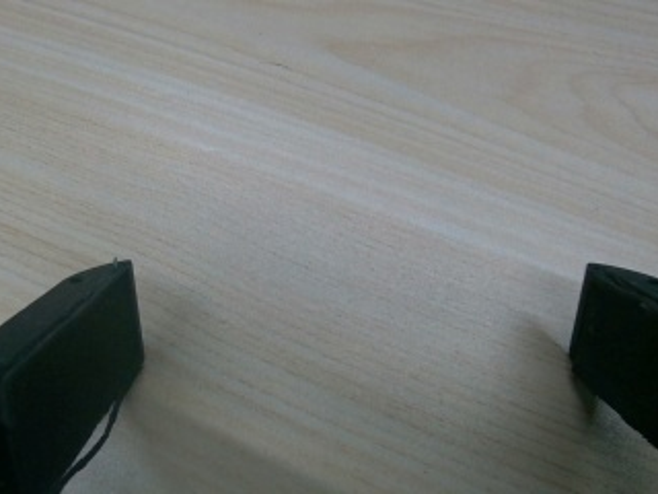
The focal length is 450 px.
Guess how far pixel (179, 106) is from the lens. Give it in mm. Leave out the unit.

128

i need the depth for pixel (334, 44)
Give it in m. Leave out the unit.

0.142

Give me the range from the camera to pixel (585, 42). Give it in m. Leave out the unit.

0.147

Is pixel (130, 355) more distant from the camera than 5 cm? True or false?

True

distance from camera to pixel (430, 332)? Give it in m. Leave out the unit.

0.101

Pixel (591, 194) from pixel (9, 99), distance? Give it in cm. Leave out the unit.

16.6

